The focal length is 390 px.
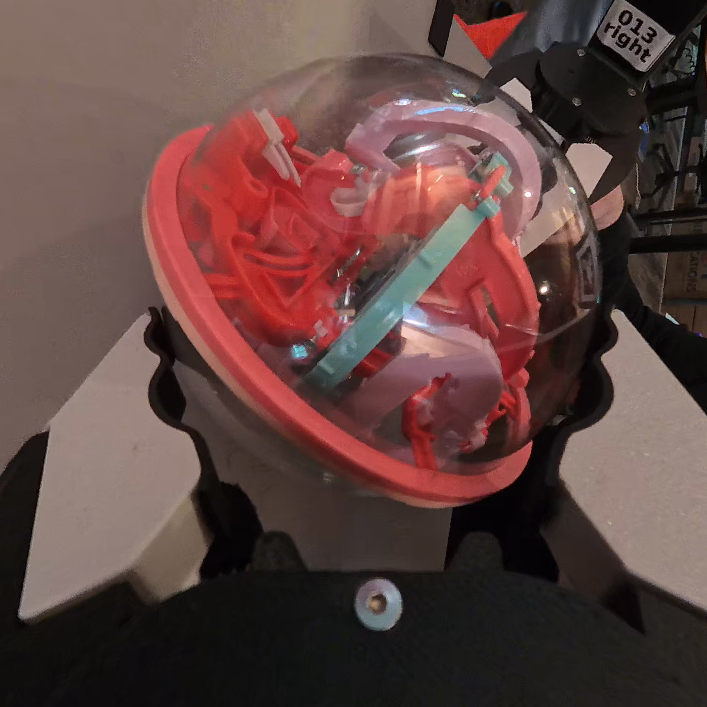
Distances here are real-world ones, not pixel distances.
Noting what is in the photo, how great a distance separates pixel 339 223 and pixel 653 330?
1.646 ft

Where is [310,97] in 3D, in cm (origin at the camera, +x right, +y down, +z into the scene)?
(-1.2, -7.3, 10.8)

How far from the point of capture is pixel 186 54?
18.3cm

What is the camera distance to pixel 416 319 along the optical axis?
0.313 ft

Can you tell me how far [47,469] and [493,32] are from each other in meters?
1.646

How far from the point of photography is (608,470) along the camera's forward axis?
68 mm

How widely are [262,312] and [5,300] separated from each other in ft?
0.411

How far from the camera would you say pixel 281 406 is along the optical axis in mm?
99

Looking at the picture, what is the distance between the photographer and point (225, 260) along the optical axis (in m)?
0.097

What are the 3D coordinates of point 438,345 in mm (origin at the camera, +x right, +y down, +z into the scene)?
(21, -2, 95)

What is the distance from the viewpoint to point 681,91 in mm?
1804

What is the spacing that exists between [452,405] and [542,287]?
0.041 m

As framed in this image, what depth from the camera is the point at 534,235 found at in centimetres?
10.3

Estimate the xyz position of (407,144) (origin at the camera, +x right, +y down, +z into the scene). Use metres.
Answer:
(0.015, -0.057, 0.102)

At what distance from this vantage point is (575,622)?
4.7 cm

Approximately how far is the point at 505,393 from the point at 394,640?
72mm

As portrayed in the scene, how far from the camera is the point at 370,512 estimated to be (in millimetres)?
317
